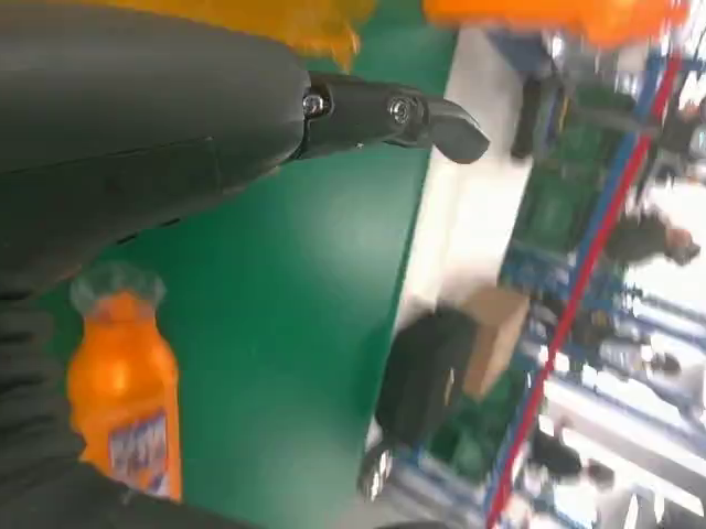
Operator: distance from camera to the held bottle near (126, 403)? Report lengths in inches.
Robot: 15.8 in
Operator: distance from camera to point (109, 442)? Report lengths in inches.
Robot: 15.5 in
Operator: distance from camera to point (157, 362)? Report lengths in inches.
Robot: 16.8 in
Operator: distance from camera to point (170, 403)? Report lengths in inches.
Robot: 17.3 in
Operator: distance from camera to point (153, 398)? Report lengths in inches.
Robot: 16.5 in
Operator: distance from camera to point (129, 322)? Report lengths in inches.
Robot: 16.3 in
